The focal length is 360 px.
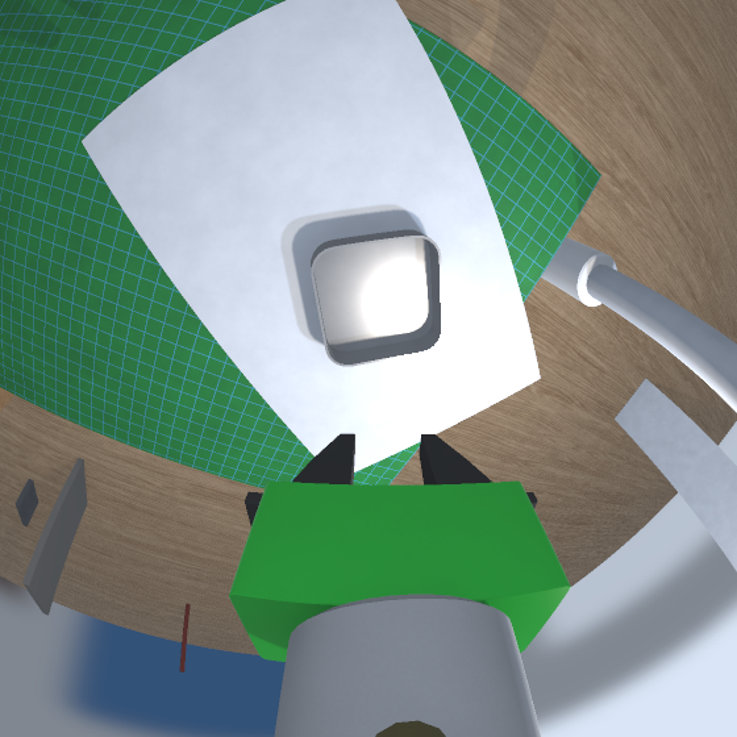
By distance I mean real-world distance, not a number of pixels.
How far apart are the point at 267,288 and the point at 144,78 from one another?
12.47 inches

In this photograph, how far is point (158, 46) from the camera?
245 millimetres

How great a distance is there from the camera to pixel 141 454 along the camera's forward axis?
1.419m

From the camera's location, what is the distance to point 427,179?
389 mm

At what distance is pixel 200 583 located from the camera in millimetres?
2103

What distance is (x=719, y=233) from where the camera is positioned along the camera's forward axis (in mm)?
1269

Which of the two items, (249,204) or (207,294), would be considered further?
(207,294)

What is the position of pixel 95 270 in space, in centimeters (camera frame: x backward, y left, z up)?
(-37.0, 35.9, 12.9)

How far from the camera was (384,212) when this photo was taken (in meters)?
0.404

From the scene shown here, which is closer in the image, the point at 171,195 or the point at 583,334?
the point at 171,195

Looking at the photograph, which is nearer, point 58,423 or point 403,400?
point 403,400

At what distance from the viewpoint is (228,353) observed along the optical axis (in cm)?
46.6

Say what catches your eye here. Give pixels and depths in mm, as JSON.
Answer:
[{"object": "tray", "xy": [378, 296], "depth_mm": 457}]

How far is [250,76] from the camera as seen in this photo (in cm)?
29.3

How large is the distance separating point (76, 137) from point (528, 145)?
573 mm

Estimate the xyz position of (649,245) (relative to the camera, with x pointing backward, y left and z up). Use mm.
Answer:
(-1261, -1306, 572)

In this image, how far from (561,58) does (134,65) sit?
1.340 metres

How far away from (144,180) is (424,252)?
1.174 ft
